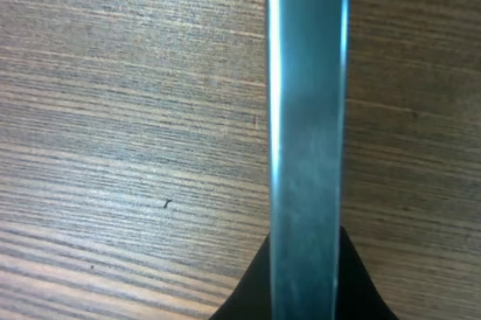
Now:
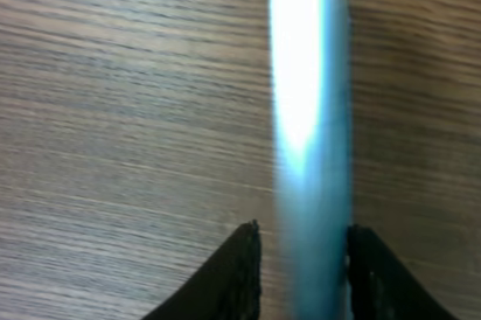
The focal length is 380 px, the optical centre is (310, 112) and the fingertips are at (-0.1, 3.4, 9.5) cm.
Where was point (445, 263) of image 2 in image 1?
[451, 113]
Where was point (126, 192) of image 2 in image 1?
[102, 45]
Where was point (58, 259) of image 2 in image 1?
[42, 121]
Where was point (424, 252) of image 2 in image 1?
[426, 102]
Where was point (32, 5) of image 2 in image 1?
out of view
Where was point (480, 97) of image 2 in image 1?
out of view
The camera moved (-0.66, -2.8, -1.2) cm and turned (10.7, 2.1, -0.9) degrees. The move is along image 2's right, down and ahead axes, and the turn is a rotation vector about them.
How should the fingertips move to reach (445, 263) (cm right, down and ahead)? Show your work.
Match in image 1: (451, 113)
Lens distortion: small
Corrected for the turn = (451, 113) rotated by (-10.7, -2.1, 0.9) degrees = (437, 187)
Parallax in y = 187 - 263 = -76 px
Pixels from centre = 187 - 112 = 75 px
Depth = (focal length × move down - pixels from centre × move ahead) / parallax = (380 × (-2.8) - 75 × (-1.2)) / (-76) = (-1064 - (-90)) / (-76) = -974 / (-76) = 12.8 cm
Right of the camera = (x - centre x) × depth / focal length = (445 - 310) × 12.8 / 380 = 4.5 cm
Down from the camera = (y - centre y) × depth / focal length = (263 - 112) × 12.8 / 380 = 5.1 cm
From the fingertips = (right, down, depth) - fingertips = (4.5, 5.1, 12.8) - (-0.1, 3.4, 9.5) = (4.6, 1.7, 3.3) cm
Between the fingers? no
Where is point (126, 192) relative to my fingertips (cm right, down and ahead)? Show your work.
Match in image 1: (102, 45)
Lens distortion: small
Corrected for the turn = (102, 45) rotated by (-10.7, -2.1, 0.9) degrees = (88, 113)
Parallax in y = 113 - 192 = -79 px
Pixels from centre = 113 - 112 = 1 px
Depth = (focal length × move down - pixels from centre × move ahead) / parallax = (380 × (-2.8) - 1 × (-1.2)) / (-79) = (-1064 - (-1.2)) / (-79) = -1062.8 / (-79) = 13.5 cm
Right of the camera = (x - centre x) × depth / focal length = (126 - 310) × 13.5 / 380 = -6.5 cm
Down from the camera = (y - centre y) × depth / focal length = (192 - 112) × 13.5 / 380 = 2.8 cm
From the fingertips = (right, down, depth) - fingertips = (-6.5, 2.8, 13.5) - (-0.1, 3.4, 9.5) = (-6.4, -0.6, 4.0) cm
Between the fingers? no
